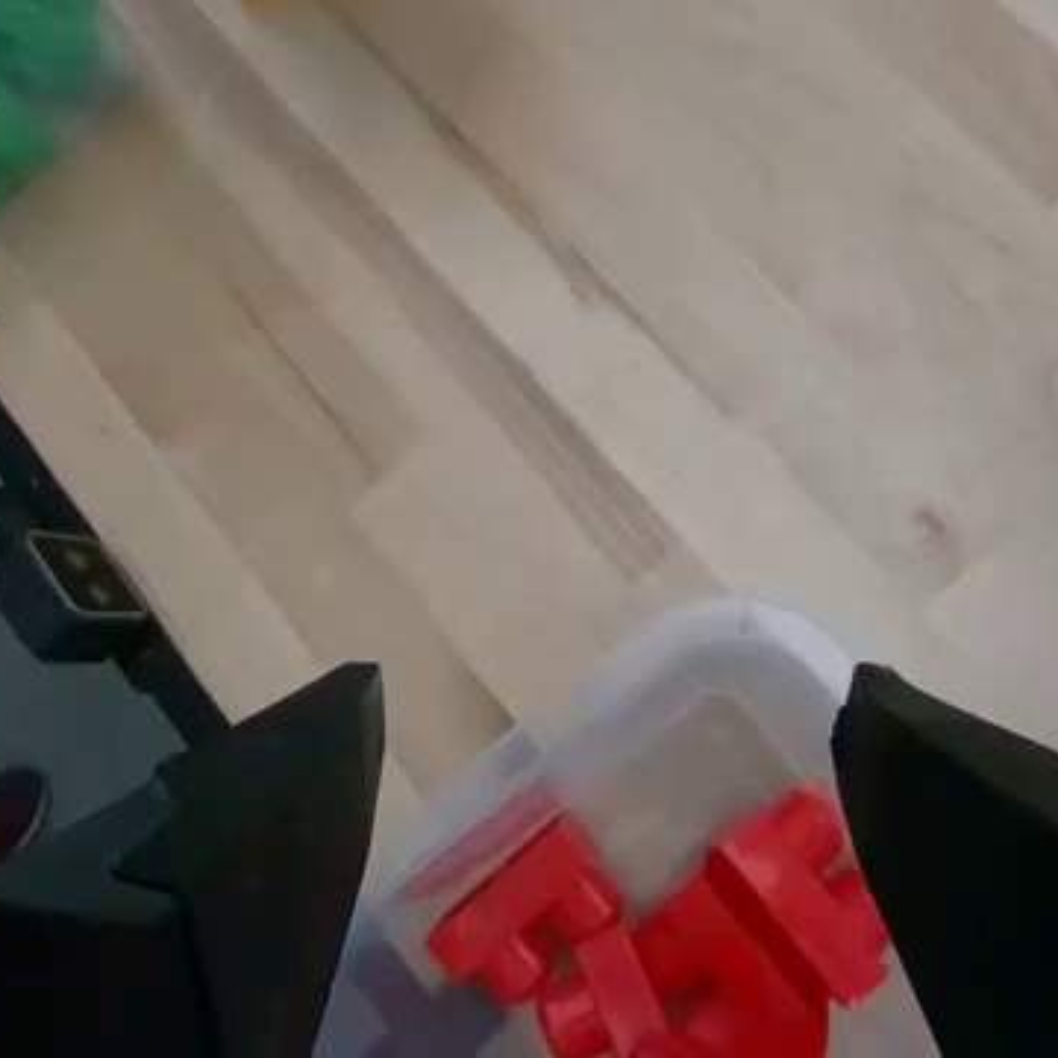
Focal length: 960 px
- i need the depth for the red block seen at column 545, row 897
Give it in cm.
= 32.6
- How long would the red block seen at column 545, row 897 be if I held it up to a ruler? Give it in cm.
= 6.3
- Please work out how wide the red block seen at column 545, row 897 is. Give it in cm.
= 3.4
